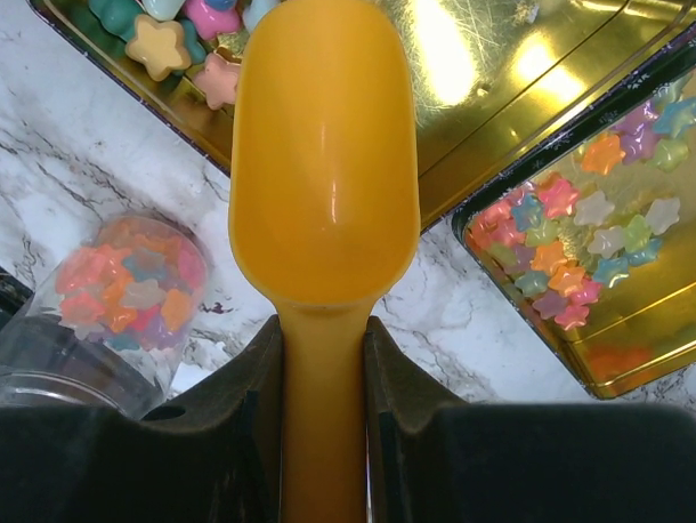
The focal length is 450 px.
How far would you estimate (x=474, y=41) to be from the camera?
20.0 cm

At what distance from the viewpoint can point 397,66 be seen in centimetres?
12.9

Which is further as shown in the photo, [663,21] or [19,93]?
[19,93]

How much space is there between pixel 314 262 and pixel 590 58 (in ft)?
0.510

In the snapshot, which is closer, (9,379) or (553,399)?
(9,379)

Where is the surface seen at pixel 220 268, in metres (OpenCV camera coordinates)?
(-0.078, 0.005, 0.276)

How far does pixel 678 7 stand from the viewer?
15.4 cm

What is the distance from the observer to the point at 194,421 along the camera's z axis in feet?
0.214

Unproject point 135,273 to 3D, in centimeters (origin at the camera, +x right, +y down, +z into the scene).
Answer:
(-10.2, 0.6, 21.4)

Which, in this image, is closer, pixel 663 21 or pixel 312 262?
pixel 312 262

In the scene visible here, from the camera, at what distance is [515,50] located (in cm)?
20.2

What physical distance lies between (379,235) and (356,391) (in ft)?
0.137

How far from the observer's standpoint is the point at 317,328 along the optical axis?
0.118 meters

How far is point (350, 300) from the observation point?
0.117 metres

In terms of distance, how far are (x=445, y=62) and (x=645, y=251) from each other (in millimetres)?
166

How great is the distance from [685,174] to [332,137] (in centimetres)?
21.8

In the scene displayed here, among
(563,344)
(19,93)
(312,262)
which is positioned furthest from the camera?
(563,344)

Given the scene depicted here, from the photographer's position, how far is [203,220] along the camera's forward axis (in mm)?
256

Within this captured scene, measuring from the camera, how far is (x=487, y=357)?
325 mm

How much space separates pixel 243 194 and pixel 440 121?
0.131 metres

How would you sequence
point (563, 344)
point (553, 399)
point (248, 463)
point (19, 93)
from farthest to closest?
1. point (553, 399)
2. point (563, 344)
3. point (19, 93)
4. point (248, 463)

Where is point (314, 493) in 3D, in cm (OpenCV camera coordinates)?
(-0.9, 6.0, 11.4)

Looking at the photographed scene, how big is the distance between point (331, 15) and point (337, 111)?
0.094 feet
